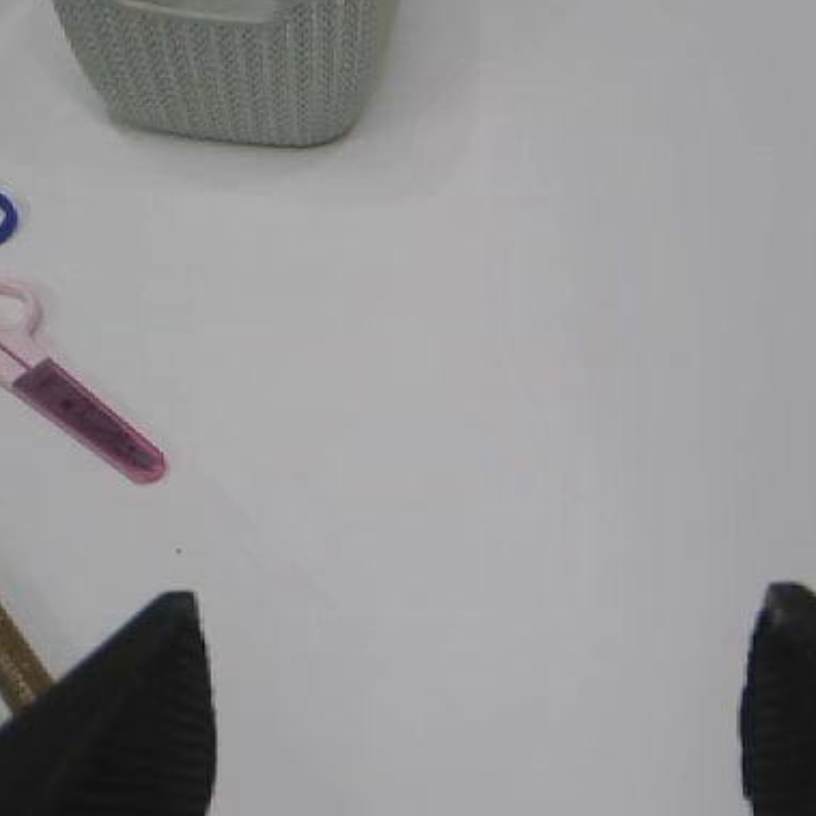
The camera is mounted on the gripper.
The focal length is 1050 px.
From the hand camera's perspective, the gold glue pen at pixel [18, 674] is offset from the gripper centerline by 141 mm down.
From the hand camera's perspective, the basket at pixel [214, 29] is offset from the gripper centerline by 29 mm up.
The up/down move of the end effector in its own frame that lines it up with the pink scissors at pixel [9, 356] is 84 mm down.
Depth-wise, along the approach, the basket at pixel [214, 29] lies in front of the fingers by 367 mm.
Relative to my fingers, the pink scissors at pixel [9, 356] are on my left.
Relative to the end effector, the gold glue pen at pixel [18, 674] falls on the left.
